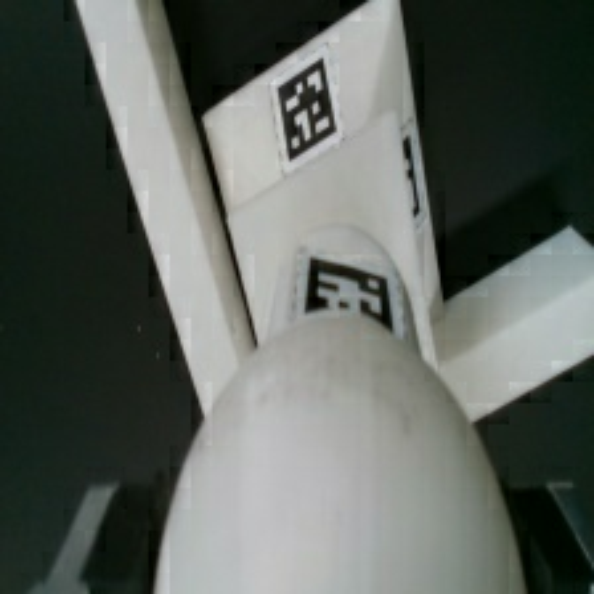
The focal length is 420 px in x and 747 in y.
| the surface at (454, 57) distance from lens (centimeters) | 17.7 |
| the surface at (399, 27) camera distance (centimeters) | 16.4 |
| viewer distance to the surface at (253, 149) (centimeters) | 17.1 |
